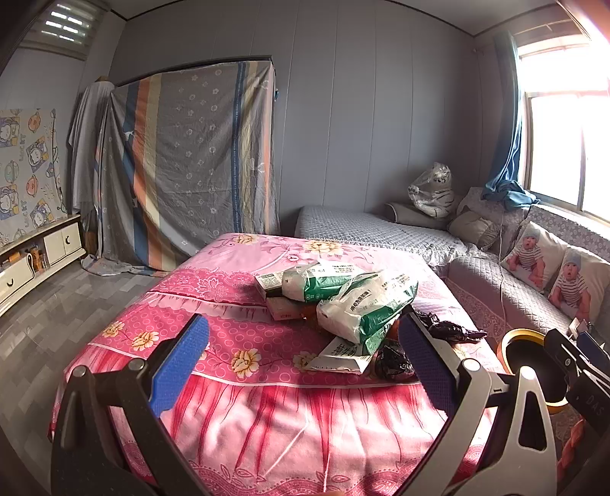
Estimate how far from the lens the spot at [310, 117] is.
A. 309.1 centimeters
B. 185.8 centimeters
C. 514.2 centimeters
B
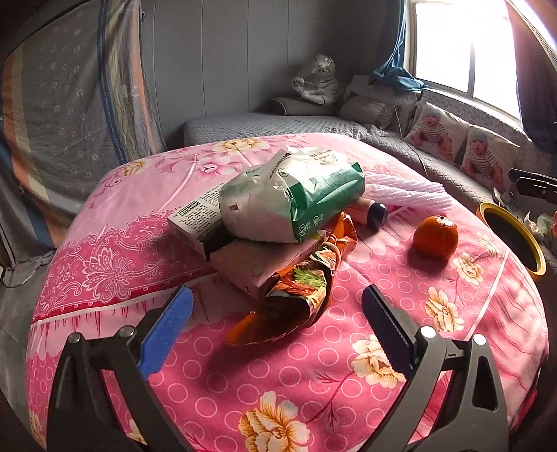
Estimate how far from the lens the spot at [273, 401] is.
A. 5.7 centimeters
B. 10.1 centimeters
B
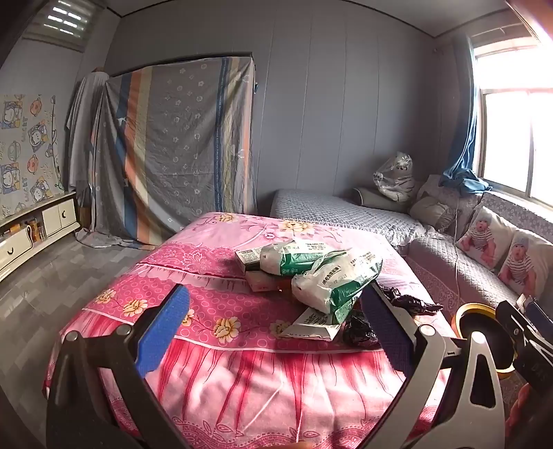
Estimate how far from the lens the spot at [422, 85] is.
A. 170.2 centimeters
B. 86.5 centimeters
A
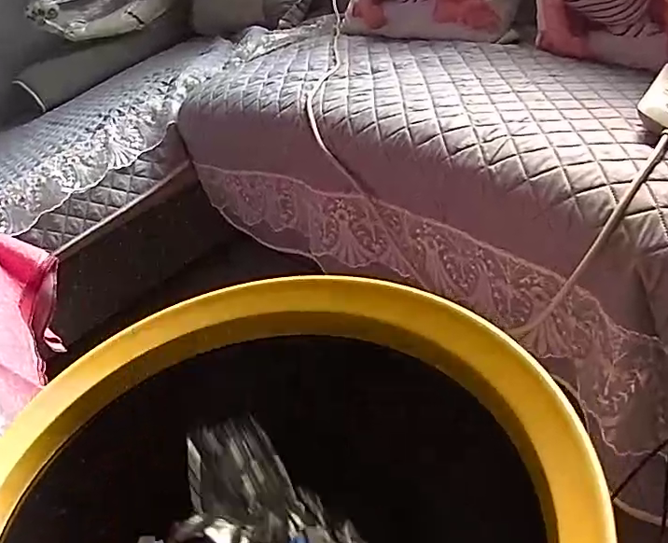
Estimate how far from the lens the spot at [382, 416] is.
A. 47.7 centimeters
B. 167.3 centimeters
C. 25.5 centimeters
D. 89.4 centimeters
C
